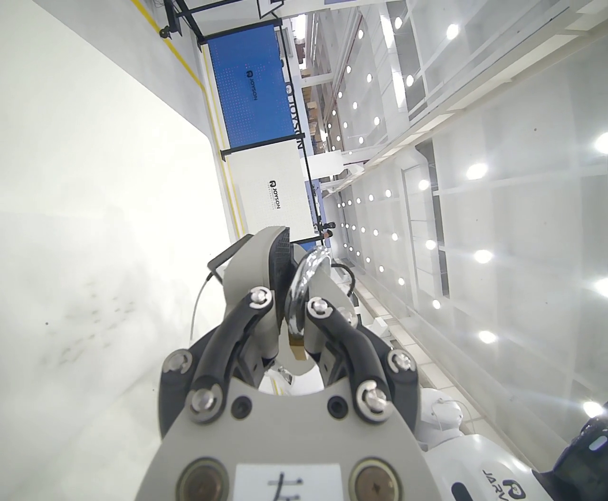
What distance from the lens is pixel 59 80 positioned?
0.210 m

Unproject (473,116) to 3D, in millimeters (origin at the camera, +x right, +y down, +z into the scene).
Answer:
(3028, -2283, 3651)

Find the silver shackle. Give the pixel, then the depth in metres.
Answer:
[307, 278], 0.120 metres

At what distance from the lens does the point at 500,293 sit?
3795 millimetres

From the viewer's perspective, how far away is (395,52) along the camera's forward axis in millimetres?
4676

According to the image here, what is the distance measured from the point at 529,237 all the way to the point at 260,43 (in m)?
4.644

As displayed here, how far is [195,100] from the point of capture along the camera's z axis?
231.4cm

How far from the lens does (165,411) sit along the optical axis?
64mm

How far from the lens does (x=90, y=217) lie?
240 mm

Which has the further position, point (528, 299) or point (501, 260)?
point (501, 260)

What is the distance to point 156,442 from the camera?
0.284 meters

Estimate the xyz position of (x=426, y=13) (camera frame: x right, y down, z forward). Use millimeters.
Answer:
(2410, -4349, 3748)

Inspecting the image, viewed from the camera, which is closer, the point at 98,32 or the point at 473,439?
the point at 473,439

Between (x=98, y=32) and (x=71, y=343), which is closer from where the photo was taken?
(x=71, y=343)

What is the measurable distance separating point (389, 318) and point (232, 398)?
7238 millimetres

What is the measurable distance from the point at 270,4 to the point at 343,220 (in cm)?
575.4

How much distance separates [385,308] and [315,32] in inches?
323.81

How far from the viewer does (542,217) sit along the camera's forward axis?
2.983m
